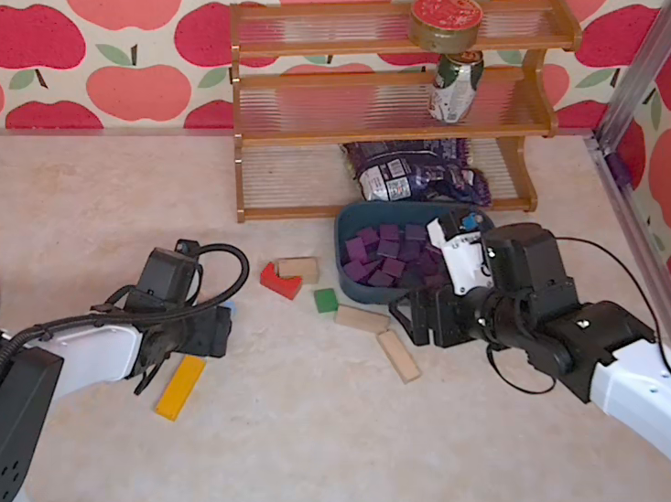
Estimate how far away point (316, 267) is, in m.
1.025
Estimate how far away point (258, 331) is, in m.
0.983
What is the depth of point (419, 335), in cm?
74.8
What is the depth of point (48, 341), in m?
0.550
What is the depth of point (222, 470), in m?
0.861
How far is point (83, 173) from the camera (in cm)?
117.3
